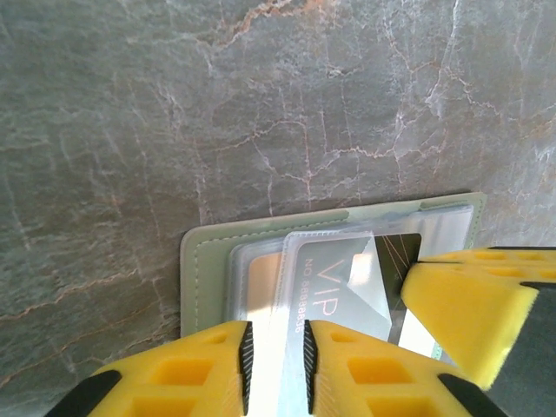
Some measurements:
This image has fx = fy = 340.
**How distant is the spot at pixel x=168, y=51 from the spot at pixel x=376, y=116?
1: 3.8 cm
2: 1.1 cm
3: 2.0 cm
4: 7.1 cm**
4

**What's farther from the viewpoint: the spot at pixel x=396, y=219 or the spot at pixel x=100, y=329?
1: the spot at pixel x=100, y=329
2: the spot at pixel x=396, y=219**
2

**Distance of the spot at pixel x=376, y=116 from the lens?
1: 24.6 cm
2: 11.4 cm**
2

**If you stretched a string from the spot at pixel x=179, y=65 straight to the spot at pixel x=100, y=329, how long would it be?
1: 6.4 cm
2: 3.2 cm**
1

